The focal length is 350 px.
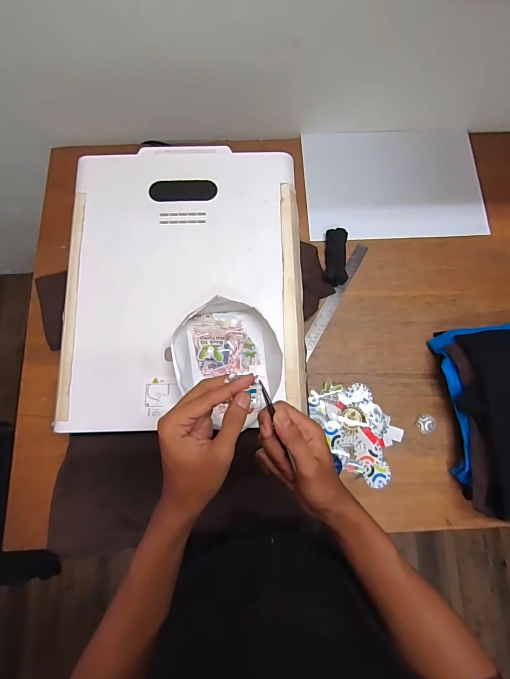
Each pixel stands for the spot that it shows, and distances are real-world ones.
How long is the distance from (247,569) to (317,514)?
12.8cm

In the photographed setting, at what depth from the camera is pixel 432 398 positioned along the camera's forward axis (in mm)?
733

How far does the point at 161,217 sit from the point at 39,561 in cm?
93.2

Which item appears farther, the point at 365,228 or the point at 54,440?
the point at 365,228

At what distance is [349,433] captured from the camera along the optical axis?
0.709 meters

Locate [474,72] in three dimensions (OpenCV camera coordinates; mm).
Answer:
(513, -625, 828)

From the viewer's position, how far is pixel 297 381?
57.8 cm

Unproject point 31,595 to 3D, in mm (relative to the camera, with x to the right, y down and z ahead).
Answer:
(-817, 937, 1296)

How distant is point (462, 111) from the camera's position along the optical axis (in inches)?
34.37

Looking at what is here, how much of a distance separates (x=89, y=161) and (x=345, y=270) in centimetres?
55.1

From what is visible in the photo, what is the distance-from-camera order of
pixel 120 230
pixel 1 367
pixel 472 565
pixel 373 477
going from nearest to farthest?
pixel 120 230, pixel 373 477, pixel 472 565, pixel 1 367

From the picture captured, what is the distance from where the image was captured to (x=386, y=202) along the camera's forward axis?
982mm

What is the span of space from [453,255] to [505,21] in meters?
0.499

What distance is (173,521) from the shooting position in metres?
0.323

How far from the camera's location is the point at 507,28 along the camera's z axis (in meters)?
0.762

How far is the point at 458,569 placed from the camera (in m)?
1.362

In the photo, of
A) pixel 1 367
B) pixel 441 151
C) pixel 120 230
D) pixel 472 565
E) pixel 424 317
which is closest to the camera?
pixel 120 230

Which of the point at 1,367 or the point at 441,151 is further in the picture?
the point at 1,367

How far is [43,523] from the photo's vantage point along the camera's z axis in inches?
26.89

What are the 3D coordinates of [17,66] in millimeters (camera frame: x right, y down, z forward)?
(-980, -1125, 1464)

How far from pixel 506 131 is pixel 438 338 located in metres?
0.569

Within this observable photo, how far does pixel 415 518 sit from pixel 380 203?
78.7 cm

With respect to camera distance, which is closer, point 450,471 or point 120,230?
point 120,230
